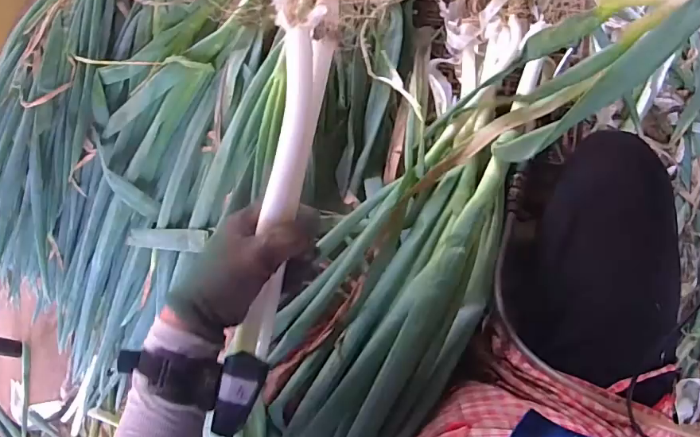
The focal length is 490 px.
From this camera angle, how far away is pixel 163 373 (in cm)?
33.5

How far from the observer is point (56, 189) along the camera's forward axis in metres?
0.76

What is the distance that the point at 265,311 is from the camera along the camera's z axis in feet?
1.42

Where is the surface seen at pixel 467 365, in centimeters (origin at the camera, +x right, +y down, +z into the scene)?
(13.3, 17.1, 53.5)

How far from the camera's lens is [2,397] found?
1096 mm

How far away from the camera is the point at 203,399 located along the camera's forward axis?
35.3 cm

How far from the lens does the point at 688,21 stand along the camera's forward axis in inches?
11.60

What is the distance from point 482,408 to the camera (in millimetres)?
441

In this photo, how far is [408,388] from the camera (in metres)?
0.46

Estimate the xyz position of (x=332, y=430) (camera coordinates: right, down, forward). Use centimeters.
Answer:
(-1.9, 20.8, 44.8)

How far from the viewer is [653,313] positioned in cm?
44.2

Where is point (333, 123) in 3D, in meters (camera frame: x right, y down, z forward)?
(-0.026, -0.143, 0.735)
